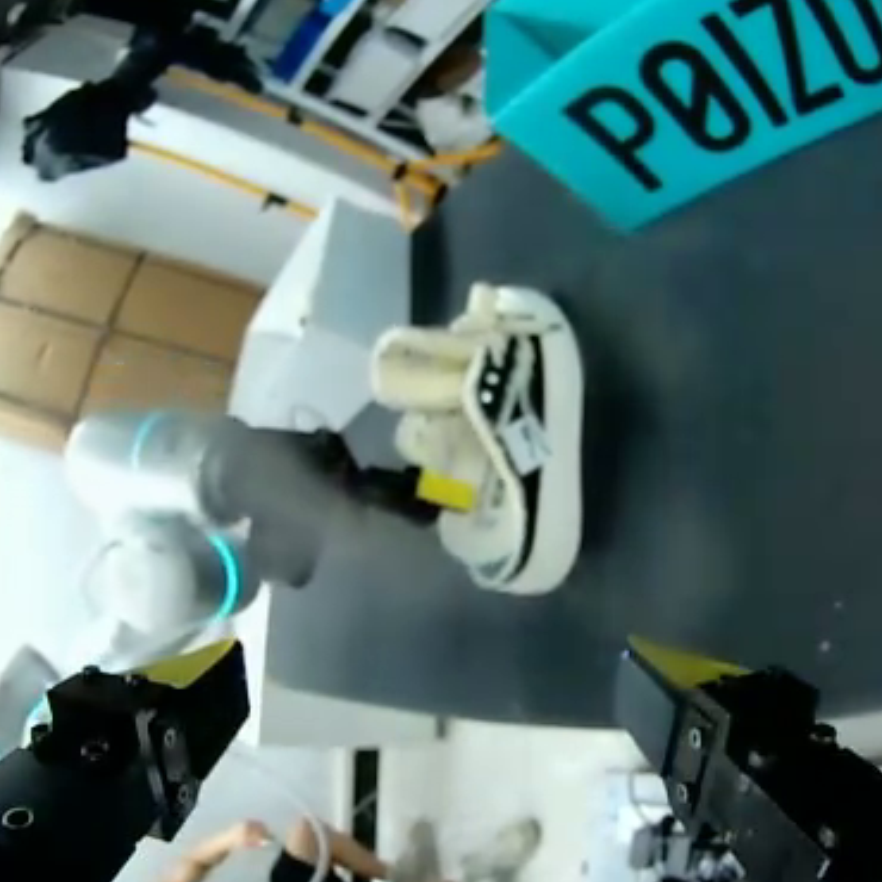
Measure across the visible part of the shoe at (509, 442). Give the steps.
Real size ≈ 20.3 cm
Edge pixels: (453, 319), (568, 571)
Apparent size = √((568 − 453)² + (571 − 319)²) = 277 px
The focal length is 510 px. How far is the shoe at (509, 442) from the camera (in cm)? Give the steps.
Distance = focal length × real size / apparent size = 510 × 20.3 / 277 = 37.4 cm
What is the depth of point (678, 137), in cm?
26.1
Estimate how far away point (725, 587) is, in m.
0.243
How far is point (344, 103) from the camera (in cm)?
203.9
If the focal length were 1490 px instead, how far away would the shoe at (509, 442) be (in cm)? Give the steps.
Distance = focal length × real size / apparent size = 1490 × 20.3 / 277 = 109.2 cm
